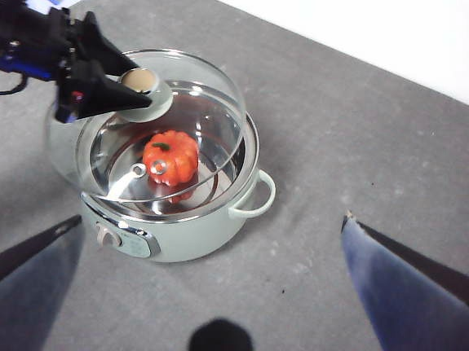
> To hold on to the part of the shiny pot bowl at pixel 143,230 with a single half-width crop, which side should I cut away, right or left?
Right.
> If the wrist camera were remounted upside down, on which side of the orange pumpkin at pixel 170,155 would the gripper show up in its photos, left or right?
Left.
> To slide the shiny pot bowl at pixel 143,230 away from the centre of the photo, which side of it should I push, right or left?
Right.
> Is 'go right' good advice for getting the gripper to the orange pumpkin, judging by the camera view?
No.
